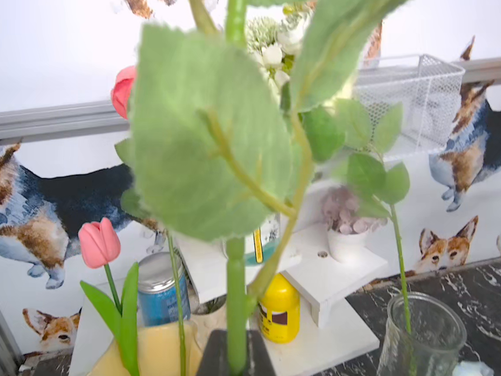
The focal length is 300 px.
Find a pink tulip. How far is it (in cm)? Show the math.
Position in the image: (98, 241)
Endpoints: (92, 222), (106, 264)
Apparent span = √((106 − 92)² + (264 − 222)²) = 44 px
Actual span ≈ 4.2 cm
Distance = focal length × actual span ÷ apparent span = 300 × 4.2 ÷ 44 = 28.6 cm
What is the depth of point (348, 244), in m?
0.460
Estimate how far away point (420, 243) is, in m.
0.659
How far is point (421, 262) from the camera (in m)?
0.680
